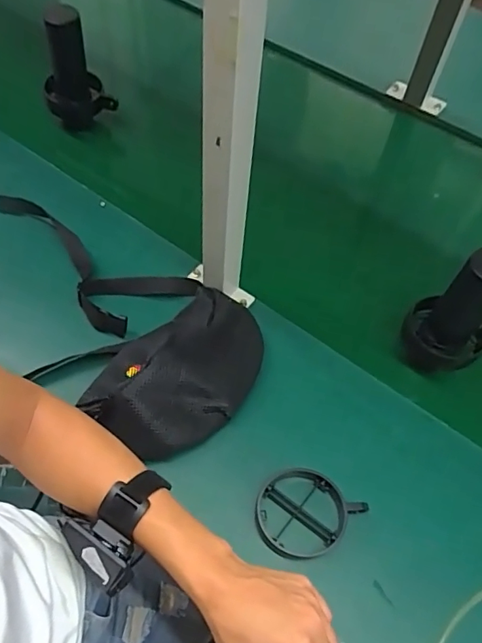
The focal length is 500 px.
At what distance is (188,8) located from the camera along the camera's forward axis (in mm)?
1231

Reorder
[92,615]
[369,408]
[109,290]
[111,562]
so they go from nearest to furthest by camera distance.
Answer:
[111,562] < [92,615] < [369,408] < [109,290]

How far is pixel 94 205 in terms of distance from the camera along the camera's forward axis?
818 millimetres

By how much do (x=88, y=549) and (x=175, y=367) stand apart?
9.82 inches

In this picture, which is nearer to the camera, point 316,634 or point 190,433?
point 316,634

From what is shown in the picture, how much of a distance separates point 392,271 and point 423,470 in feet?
1.117

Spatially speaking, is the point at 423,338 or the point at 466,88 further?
the point at 466,88

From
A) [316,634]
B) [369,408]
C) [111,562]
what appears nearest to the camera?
[316,634]

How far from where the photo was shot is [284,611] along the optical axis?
1.066 feet

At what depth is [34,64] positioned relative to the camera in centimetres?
119.9

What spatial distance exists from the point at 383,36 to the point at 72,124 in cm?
81.5

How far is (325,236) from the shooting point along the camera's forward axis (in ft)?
2.790

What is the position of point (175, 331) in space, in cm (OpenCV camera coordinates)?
(-8.2, 1.8, 60.4)

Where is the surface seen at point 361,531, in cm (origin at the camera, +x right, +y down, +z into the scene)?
(13.7, 24.3, 54.7)

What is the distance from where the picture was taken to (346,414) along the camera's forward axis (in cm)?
63.2

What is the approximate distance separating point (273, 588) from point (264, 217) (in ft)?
2.019

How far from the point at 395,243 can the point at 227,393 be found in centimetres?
39.5

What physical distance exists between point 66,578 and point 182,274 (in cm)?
44.1

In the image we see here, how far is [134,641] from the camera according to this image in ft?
1.509

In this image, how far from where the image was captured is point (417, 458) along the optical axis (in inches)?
24.03

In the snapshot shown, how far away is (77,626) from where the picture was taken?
410mm

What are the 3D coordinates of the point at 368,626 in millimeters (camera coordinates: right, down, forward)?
(134, 324, 486)

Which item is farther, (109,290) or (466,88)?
(466,88)
